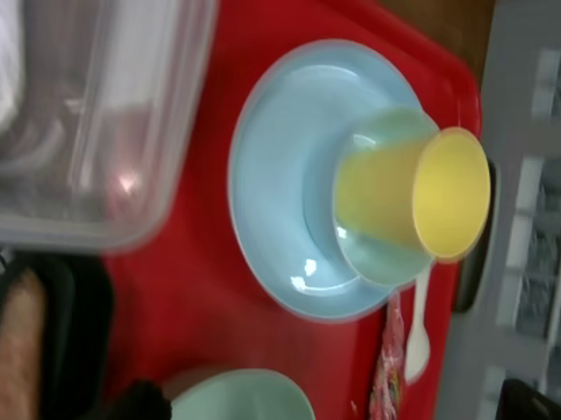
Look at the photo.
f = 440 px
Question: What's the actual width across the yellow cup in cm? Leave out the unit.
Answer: 6.4

